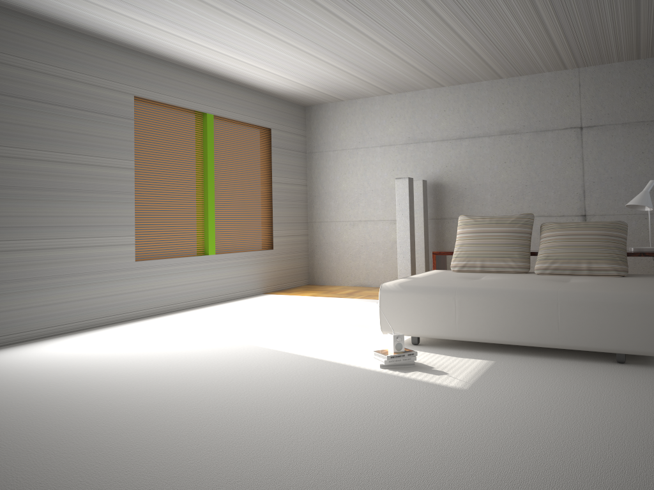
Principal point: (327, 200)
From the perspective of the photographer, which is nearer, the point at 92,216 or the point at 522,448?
the point at 522,448

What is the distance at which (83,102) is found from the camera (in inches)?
235

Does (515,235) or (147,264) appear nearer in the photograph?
(515,235)

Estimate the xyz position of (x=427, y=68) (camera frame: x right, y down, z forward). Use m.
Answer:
(1.37, -1.79, 7.71)

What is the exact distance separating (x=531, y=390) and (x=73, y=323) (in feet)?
14.7

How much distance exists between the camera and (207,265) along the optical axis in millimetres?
7588

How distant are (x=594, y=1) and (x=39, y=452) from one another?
5747 millimetres

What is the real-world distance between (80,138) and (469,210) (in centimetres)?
548

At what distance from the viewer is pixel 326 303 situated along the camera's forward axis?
24.5ft

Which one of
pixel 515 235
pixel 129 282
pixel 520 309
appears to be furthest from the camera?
pixel 129 282

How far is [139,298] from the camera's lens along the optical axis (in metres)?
6.54

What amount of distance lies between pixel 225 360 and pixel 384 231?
515cm

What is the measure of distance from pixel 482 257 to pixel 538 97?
136 inches

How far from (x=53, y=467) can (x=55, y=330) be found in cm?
344

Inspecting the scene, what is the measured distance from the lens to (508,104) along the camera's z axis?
327 inches

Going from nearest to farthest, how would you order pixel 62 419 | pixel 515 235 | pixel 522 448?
pixel 522 448 < pixel 62 419 < pixel 515 235

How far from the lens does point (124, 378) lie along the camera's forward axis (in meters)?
3.96

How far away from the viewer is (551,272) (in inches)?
209

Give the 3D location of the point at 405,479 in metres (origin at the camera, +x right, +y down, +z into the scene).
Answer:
(0.32, 1.14, 2.30)

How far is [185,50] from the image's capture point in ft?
21.9

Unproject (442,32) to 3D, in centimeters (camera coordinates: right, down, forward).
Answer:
(127, -186, 624)

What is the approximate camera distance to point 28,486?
231 cm
